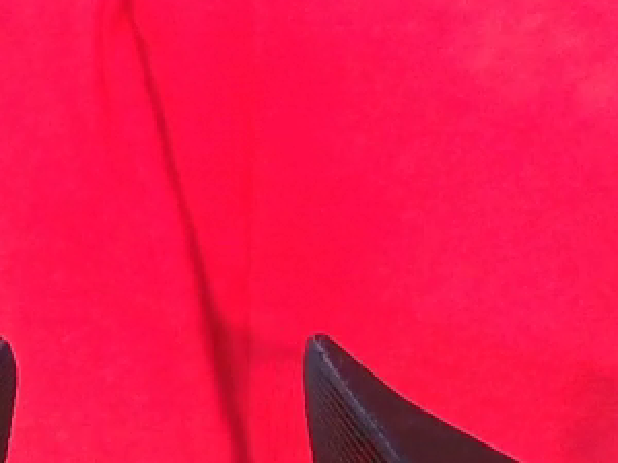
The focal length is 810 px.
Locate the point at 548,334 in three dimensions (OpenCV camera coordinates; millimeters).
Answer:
(54, 24, 194)

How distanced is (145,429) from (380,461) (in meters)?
0.141

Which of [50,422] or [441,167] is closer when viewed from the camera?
[441,167]

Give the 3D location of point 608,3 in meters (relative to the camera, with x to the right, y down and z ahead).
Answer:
(0.061, -0.047, 0.179)

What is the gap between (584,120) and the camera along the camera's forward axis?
0.184 meters

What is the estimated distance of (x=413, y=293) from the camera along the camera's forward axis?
0.198 m

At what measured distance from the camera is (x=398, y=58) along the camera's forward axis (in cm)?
19.1

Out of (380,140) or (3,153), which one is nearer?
(380,140)

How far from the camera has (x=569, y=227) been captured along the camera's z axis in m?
0.189

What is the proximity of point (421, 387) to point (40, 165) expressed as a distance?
0.379 feet

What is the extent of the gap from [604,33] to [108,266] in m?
0.131

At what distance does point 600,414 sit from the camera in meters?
0.195

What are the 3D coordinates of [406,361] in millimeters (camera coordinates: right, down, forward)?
(23, 32, 202)

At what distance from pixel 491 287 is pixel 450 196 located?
0.076ft

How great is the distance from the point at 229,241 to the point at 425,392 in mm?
61

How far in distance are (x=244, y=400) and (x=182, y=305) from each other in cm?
3.0

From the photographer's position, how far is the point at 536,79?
18.5 centimetres

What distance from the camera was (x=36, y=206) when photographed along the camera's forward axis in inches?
8.50

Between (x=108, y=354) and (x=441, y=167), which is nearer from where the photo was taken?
(x=441, y=167)

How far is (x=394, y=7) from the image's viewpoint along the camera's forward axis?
7.48 inches

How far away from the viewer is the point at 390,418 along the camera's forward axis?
0.346ft
